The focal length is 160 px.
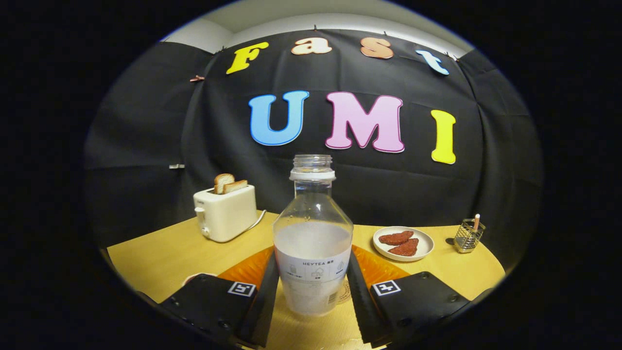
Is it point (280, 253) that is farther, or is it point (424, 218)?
point (424, 218)

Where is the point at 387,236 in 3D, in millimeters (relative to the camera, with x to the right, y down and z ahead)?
(236, 208, 456)

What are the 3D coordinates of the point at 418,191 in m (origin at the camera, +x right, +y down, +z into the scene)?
(0.462, 0.052, 0.611)

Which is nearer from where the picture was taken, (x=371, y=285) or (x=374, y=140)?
(x=371, y=285)

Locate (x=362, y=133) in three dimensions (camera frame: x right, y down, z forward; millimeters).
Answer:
(196, -230, 622)

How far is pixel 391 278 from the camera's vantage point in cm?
7.6

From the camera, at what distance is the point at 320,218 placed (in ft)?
0.325

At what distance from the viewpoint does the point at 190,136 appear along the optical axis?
81.3 centimetres

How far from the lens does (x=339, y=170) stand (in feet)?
2.187

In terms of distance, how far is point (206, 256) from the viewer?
29.9 centimetres

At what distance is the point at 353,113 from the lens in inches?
24.23

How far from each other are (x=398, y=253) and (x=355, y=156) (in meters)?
0.454

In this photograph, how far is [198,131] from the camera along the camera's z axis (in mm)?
801

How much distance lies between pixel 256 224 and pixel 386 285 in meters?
0.565

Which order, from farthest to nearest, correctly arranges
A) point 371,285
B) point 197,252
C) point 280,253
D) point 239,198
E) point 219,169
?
point 219,169 → point 239,198 → point 197,252 → point 280,253 → point 371,285

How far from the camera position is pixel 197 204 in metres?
0.371

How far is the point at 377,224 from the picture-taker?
66.9cm

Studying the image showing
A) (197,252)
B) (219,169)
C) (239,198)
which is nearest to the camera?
(197,252)

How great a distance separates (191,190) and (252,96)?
2.667 feet

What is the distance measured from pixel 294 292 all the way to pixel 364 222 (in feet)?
2.094

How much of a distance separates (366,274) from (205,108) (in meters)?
1.211

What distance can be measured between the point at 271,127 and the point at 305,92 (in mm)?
251

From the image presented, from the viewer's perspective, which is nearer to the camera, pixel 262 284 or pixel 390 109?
pixel 262 284
